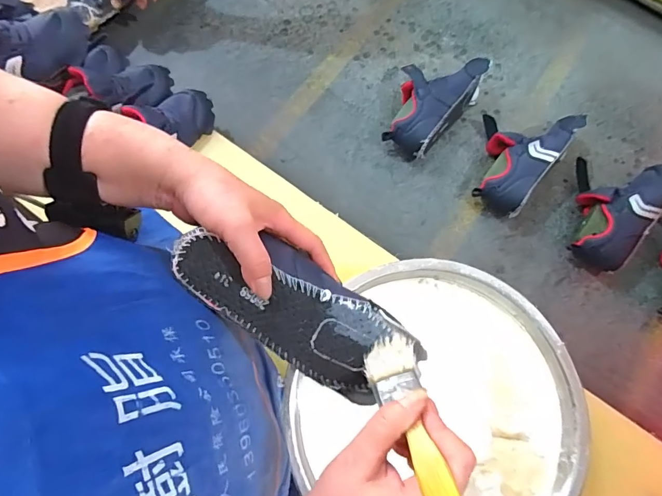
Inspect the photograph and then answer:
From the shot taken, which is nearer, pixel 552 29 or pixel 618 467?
pixel 618 467

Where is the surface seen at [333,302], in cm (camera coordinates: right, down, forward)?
(0.2, 4.3, 32.7)

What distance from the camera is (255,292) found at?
12.49 inches

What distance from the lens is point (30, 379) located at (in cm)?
16.4

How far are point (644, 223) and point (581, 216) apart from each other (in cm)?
8.8

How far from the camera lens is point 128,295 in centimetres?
25.1

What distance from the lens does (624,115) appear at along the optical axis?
0.774 m

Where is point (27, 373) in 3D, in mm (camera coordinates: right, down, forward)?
(-121, 50, 164)

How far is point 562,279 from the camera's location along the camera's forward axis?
675 millimetres

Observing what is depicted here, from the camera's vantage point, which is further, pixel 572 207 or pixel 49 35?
pixel 572 207

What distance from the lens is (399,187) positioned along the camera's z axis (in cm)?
69.8

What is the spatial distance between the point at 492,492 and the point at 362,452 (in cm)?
29.2

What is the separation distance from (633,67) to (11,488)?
1.027 metres

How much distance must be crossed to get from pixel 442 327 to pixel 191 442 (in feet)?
1.153

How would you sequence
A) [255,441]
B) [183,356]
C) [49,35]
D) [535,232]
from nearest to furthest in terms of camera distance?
[183,356], [255,441], [49,35], [535,232]

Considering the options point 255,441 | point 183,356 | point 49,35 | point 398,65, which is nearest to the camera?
point 183,356

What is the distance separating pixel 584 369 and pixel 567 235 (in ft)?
0.709

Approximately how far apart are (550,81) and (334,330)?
711 millimetres

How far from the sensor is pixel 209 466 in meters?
0.240

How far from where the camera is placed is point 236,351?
335mm

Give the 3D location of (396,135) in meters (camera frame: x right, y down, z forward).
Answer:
(0.108, -0.185, 0.687)

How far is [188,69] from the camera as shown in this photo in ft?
2.410
